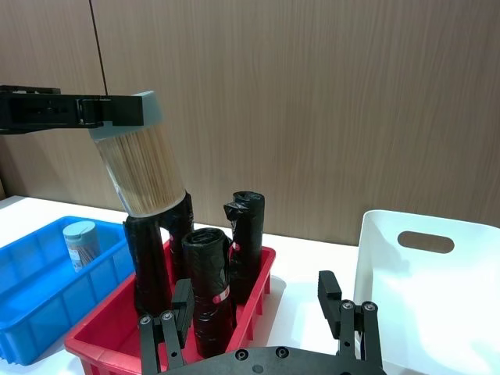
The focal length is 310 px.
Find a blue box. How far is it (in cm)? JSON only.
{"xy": [33, 263], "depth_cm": 52.1}
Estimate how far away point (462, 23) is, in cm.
44.1
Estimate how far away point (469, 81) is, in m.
0.46
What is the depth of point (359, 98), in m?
0.52
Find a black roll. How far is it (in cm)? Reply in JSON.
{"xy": [244, 211], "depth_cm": 41.8}
